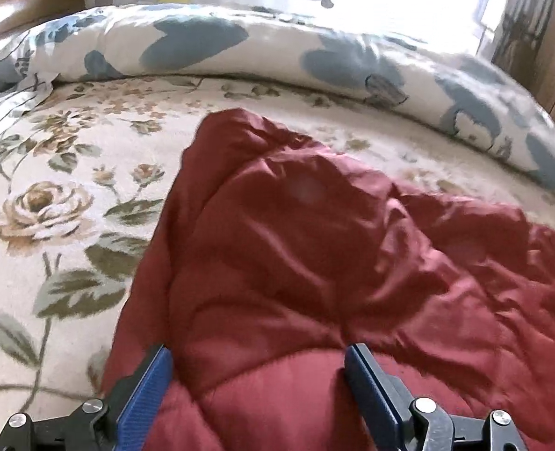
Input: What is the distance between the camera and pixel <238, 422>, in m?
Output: 0.084
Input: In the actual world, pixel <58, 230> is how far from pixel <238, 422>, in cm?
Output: 25.6
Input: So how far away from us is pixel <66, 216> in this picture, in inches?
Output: 9.4
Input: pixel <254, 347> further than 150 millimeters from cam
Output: no
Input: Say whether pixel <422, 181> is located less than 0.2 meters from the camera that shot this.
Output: no
